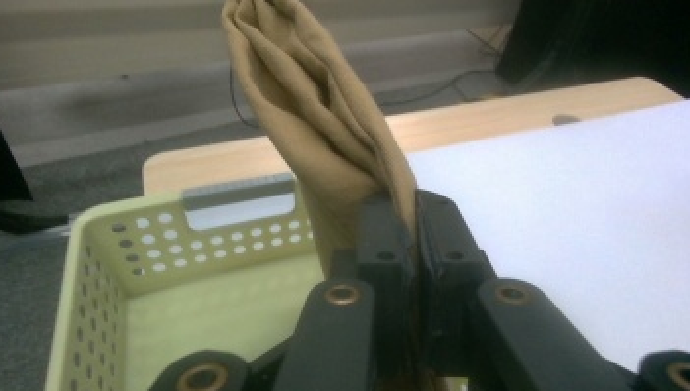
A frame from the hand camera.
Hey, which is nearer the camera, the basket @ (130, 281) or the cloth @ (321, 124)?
cloth

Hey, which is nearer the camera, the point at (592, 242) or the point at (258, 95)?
point at (258, 95)

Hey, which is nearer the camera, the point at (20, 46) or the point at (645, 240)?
point at (645, 240)

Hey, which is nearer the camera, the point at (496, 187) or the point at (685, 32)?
point at (496, 187)

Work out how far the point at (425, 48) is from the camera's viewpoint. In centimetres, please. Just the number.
206.3

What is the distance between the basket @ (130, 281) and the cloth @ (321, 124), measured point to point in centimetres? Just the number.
26.6

